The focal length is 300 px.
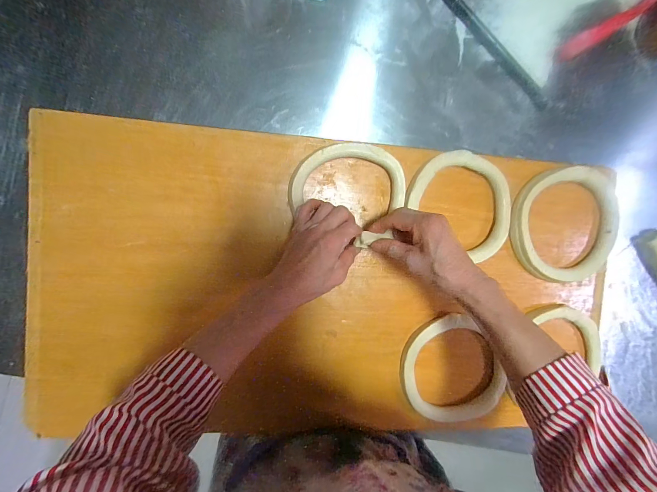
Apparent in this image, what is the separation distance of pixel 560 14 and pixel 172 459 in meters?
0.715

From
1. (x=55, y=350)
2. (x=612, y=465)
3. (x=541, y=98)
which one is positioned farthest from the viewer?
(x=541, y=98)

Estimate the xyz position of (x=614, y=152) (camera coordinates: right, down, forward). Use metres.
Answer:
(0.487, -0.159, 0.519)

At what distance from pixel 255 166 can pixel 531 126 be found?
0.402 meters

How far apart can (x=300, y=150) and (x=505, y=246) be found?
32.4 centimetres

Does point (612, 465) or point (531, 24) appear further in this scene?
point (531, 24)

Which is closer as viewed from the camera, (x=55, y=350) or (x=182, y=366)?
(x=182, y=366)

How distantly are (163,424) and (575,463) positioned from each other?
33.7 cm

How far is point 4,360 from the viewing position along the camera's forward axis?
1.514 ft

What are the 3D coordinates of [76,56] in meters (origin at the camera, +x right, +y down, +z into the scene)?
(-0.311, -0.234, 0.376)

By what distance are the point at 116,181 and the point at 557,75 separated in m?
0.617

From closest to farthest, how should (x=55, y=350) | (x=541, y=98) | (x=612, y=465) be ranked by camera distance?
1. (x=612, y=465)
2. (x=55, y=350)
3. (x=541, y=98)

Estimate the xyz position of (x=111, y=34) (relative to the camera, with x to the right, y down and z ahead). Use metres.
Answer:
(-0.266, -0.258, 0.373)

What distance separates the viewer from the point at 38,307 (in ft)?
1.211

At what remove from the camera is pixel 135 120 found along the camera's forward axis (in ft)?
1.243

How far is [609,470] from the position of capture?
236 millimetres

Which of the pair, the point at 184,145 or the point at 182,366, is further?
the point at 184,145

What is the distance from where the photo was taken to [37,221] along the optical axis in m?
0.365

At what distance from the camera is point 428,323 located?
43.3cm

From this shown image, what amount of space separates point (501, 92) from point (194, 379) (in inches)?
20.82

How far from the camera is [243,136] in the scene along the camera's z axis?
0.394 m

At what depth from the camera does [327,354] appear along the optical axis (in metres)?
0.420

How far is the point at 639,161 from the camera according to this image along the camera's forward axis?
504 mm
